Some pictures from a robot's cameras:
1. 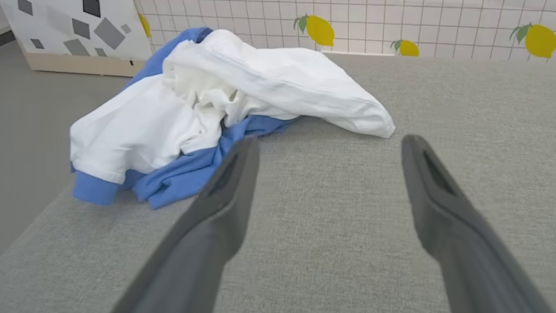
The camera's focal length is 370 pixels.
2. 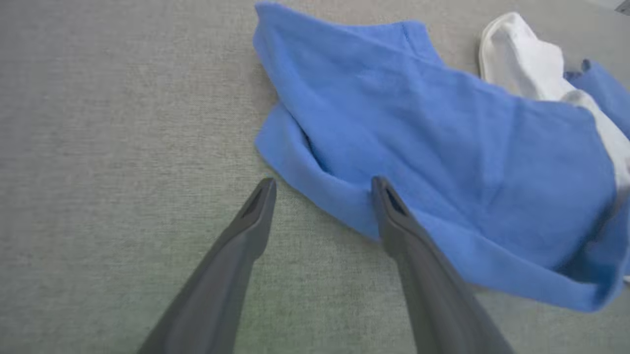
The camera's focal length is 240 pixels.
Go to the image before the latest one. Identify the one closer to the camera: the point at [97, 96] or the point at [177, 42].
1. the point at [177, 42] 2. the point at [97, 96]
1

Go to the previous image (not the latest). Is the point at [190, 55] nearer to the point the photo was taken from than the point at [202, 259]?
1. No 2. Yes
1

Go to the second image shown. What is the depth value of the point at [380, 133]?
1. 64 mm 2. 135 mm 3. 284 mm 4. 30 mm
2

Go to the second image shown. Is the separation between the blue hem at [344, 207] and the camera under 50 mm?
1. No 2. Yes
1

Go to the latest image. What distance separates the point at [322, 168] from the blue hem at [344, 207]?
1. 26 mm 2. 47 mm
1

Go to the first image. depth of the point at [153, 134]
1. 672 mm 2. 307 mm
2

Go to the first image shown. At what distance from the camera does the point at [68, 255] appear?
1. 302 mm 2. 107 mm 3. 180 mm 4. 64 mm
1

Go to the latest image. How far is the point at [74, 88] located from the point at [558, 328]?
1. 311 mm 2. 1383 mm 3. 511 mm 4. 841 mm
1

